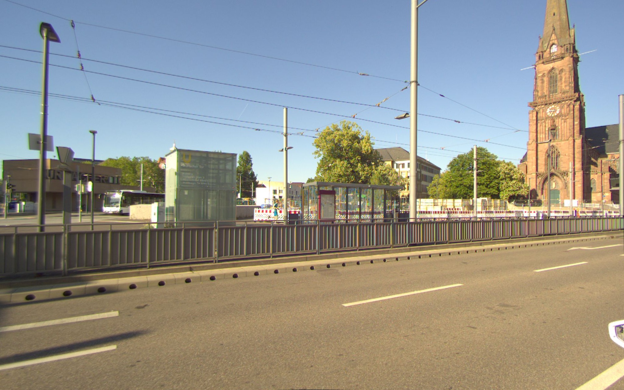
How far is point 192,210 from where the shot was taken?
17.7 metres

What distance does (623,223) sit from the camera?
70.8 feet

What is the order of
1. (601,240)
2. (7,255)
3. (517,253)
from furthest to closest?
(601,240) > (517,253) > (7,255)

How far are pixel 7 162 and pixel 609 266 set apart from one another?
67778 mm

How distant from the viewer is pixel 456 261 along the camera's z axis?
29.5 ft

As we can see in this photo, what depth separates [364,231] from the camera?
32.6 feet

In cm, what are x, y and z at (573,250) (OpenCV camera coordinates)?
(929, 184, 1146)

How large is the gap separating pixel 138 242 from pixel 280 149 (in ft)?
46.9

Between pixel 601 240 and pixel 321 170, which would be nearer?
pixel 601 240

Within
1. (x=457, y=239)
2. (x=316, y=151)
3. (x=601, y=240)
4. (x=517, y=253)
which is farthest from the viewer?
(x=316, y=151)

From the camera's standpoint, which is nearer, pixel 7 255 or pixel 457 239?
pixel 7 255

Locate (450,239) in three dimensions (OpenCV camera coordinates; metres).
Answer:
(5.35, 1.58, 12.57)

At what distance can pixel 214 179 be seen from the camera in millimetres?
18429

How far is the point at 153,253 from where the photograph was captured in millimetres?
6884

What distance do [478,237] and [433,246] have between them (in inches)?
128

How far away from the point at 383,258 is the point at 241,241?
13.9 ft

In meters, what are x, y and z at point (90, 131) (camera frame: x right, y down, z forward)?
(-10.51, -2.97, 15.05)

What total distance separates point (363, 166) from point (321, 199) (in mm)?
53361

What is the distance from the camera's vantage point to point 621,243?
1398 cm

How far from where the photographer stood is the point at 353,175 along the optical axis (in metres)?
71.6

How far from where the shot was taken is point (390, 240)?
1051cm

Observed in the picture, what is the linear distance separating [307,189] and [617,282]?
16.4 metres

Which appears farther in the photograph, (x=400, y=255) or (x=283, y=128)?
(x=283, y=128)
